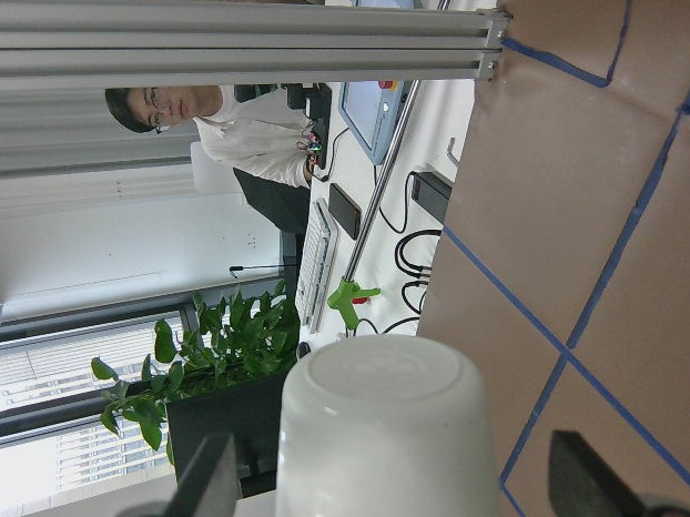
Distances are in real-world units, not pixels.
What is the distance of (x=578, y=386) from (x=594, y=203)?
0.184m

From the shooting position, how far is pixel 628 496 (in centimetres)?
11.0

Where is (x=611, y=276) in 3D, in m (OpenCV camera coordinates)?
(0.236, 0.016, 0.454)

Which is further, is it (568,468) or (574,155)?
(574,155)

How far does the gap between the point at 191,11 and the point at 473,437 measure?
0.389m

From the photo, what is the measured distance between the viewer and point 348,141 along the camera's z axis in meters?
1.107

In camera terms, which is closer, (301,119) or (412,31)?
(412,31)

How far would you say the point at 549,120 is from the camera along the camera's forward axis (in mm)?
491

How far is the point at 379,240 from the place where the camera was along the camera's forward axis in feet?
3.412

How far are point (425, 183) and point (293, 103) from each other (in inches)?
20.16

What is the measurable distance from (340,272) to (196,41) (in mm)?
905

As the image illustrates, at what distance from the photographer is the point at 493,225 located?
593 mm

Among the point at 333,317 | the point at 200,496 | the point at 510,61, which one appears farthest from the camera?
the point at 333,317

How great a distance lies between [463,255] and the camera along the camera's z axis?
2.161 ft

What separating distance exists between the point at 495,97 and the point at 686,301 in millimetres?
281

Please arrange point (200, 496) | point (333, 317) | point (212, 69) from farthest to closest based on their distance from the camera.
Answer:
point (333, 317) > point (212, 69) > point (200, 496)

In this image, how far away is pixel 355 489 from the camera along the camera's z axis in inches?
4.75

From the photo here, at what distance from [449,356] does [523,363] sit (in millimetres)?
484

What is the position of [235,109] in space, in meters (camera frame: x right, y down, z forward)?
(-0.318, -0.434, 1.506)

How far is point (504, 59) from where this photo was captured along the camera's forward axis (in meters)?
0.530

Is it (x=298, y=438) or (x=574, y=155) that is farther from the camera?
(x=574, y=155)

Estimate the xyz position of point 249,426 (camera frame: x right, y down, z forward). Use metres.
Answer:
(-0.191, 0.335, 1.030)

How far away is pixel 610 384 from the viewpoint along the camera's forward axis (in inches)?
18.63
